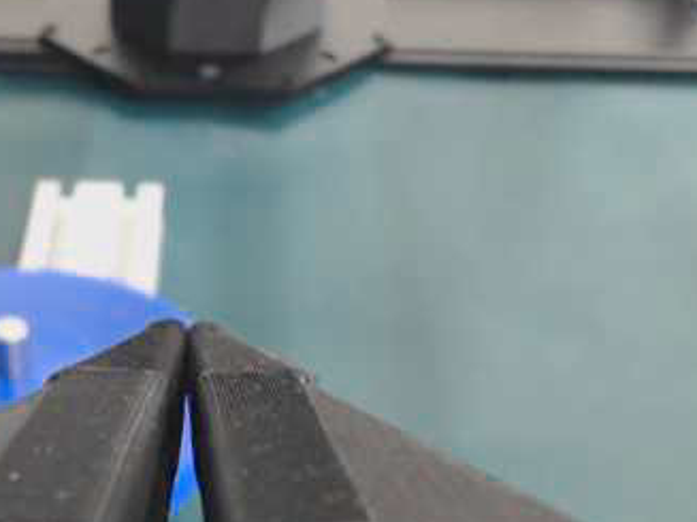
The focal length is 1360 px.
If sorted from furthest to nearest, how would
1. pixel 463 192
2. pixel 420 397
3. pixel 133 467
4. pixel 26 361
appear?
pixel 463 192 → pixel 420 397 → pixel 26 361 → pixel 133 467

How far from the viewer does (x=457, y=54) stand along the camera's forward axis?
832 mm

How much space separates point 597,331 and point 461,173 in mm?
155

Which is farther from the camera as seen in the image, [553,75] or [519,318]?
[553,75]

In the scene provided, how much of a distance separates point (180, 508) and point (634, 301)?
0.847ft

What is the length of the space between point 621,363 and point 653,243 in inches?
4.42

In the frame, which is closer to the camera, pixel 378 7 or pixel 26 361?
pixel 26 361

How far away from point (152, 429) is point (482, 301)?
1.652 feet

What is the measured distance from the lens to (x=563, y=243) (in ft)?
2.223

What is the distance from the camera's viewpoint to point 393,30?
85.8 centimetres

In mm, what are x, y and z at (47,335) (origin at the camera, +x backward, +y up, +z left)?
(-472, -26, 106)

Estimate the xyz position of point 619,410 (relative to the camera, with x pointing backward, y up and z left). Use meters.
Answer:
(-0.561, -0.061, -0.109)

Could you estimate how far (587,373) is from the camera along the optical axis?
581 millimetres

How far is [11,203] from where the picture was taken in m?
0.669

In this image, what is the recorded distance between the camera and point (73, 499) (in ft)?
0.330

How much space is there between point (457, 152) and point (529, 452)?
262 mm

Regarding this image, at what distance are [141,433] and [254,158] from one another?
0.613m

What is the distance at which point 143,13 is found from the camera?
75.0 centimetres

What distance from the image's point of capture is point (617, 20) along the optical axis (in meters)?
0.892

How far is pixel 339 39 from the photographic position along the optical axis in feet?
2.631

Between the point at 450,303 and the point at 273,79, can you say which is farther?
the point at 273,79

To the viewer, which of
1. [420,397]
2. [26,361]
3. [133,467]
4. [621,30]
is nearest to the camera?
[133,467]

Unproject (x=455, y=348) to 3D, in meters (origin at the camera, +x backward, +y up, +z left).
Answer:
(-0.588, -0.038, -0.046)
